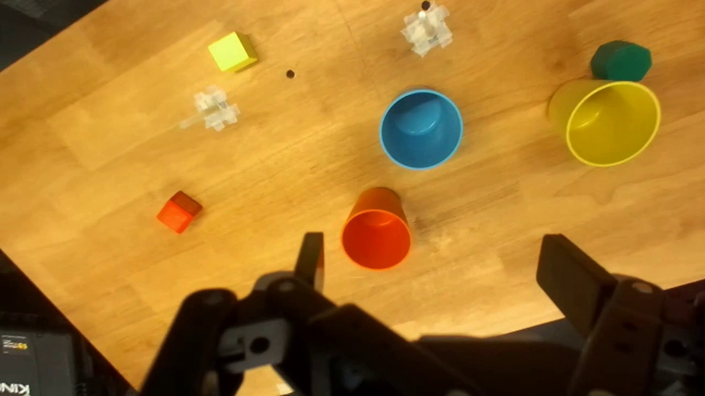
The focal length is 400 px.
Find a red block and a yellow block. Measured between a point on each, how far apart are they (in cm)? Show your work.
Red block: pixel (182, 208), depth ≈ 50.8 cm
Yellow block: pixel (231, 50), depth ≈ 41.7 cm
Offset in the image plane ≈ 18.8 cm
Depth offset = 50.8 - 41.7 = 9.1 cm
Total distance = √(offset in the image plane² + depth offset²) = √(18.8² + 9.1²) = 20.9 cm
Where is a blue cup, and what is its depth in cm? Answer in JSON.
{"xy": [422, 120], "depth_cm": 45.5}
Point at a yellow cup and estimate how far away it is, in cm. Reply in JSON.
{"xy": [603, 111], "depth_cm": 42.8}
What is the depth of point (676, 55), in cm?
40.7
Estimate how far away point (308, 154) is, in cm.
49.0
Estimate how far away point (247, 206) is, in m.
0.530
